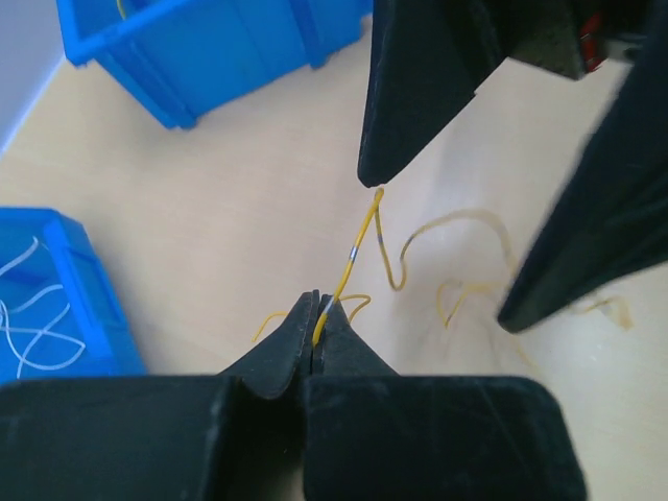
- distance from camera to the spot at (650, 353): 25.9cm
- 3D distance between the spot at (134, 247) and the spot at (385, 236): 22.0cm
- the spot at (385, 236) observed depth: 31.7cm
- distance camera to the spot at (559, 234): 9.2cm
- the spot at (12, 238) ↔ the spot at (650, 353) distance: 45.6cm
- the spot at (434, 220) depth: 31.3cm
- camera-to-spot at (12, 238) distance: 30.6cm
- the spot at (134, 247) distance from viewpoint: 35.8cm
